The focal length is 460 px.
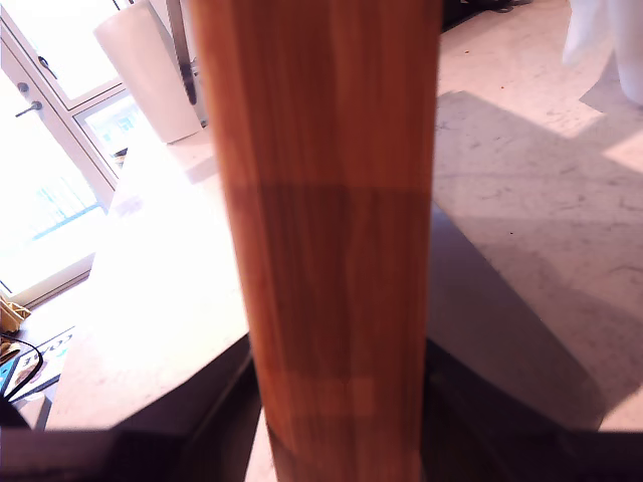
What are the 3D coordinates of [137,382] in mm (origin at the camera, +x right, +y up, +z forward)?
(-118, -88, 285)

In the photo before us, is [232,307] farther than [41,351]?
No

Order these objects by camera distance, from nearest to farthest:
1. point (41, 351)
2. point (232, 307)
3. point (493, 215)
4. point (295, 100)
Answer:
point (295, 100) → point (493, 215) → point (232, 307) → point (41, 351)

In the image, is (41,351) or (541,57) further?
(41,351)

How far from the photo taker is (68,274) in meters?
2.719

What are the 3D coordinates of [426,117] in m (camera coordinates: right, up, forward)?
(0.014, 0.018, 0.065)

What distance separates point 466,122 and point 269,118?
0.370 metres

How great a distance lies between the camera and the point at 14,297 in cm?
263.1

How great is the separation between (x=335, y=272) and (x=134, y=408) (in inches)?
9.46

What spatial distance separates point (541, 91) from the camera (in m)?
0.386

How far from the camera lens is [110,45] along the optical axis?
0.754 meters

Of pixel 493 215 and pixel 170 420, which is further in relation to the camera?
pixel 493 215

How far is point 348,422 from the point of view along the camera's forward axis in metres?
0.091

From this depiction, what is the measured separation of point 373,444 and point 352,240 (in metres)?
0.049

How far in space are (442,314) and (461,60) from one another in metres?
0.416

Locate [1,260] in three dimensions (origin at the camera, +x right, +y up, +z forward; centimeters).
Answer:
(-182.1, -10.9, 256.3)

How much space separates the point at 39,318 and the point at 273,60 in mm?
2798

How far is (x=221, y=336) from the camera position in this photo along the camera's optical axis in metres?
0.289

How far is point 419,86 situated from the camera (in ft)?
0.205

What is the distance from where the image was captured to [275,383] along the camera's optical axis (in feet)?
0.288

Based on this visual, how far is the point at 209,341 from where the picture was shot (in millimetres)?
290

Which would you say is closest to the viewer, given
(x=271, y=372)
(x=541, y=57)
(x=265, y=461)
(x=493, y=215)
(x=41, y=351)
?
(x=271, y=372)
